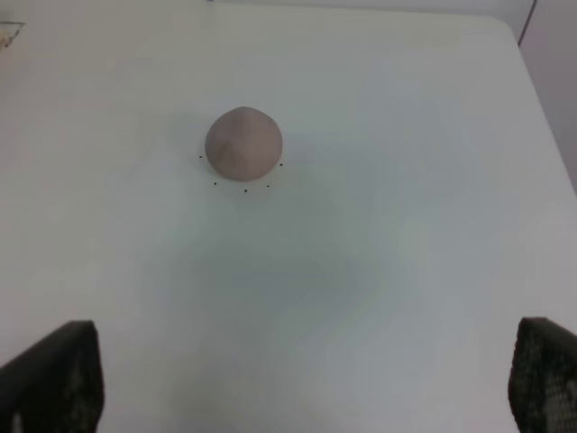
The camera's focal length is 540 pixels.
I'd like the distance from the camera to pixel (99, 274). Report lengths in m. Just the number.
0.439
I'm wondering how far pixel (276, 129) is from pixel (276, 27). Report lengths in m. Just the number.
0.245
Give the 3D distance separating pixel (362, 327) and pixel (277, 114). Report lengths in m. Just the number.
0.259
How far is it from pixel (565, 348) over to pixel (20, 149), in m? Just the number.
0.543
